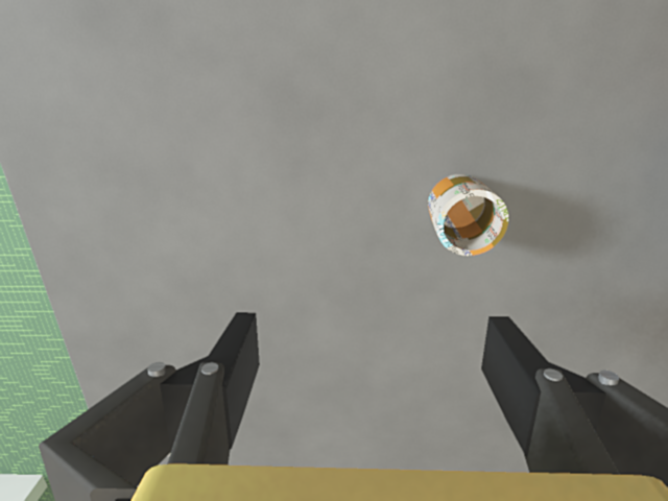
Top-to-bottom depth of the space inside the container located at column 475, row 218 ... 2.9cm
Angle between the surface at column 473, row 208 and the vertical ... 90 degrees
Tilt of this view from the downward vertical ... 25 degrees
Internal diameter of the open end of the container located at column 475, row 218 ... 2.9cm
